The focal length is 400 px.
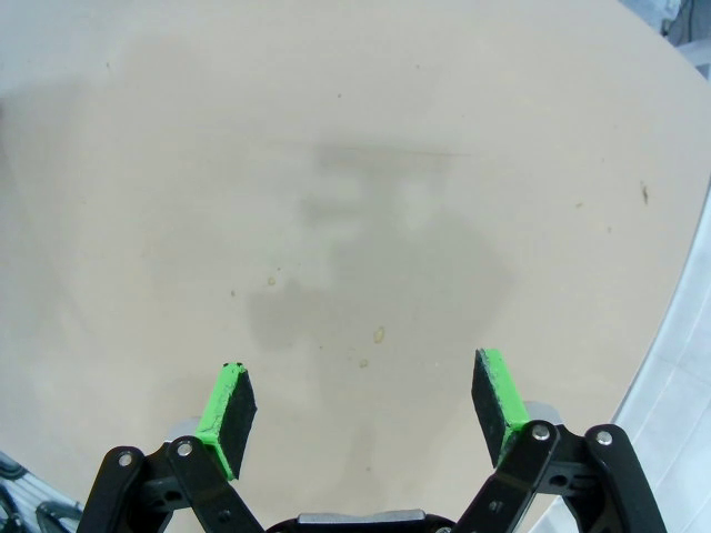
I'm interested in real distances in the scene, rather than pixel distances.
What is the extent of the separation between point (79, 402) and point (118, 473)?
10.29 inches

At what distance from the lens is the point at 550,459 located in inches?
3.15

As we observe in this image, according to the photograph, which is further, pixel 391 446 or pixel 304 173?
pixel 391 446

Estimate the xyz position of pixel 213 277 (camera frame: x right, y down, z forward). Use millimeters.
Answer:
(-92, 2, 250)

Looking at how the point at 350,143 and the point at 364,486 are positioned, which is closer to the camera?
the point at 350,143

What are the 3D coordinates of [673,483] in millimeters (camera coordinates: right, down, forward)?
(392, 258, 334)

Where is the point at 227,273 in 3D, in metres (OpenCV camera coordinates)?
(-0.083, 0.000, 0.250)

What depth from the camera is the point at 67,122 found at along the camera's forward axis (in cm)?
22.0

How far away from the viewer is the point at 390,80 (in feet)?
0.753

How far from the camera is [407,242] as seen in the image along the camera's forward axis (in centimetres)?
25.2

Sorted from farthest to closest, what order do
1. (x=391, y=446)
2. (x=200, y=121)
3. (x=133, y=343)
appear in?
(x=391, y=446), (x=133, y=343), (x=200, y=121)

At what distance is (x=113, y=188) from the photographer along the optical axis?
9.17 inches

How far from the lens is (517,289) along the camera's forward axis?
0.264 m

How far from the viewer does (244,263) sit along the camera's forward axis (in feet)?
0.819

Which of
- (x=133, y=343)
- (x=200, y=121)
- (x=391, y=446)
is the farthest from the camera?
(x=391, y=446)

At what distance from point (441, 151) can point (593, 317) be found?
173mm

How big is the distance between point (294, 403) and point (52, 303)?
0.666 ft

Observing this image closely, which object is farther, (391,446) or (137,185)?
(391,446)

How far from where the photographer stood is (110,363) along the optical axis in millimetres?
259

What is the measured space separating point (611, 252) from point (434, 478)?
0.742ft

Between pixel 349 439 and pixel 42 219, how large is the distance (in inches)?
11.19

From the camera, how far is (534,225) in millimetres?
254

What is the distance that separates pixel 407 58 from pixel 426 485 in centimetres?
31.9
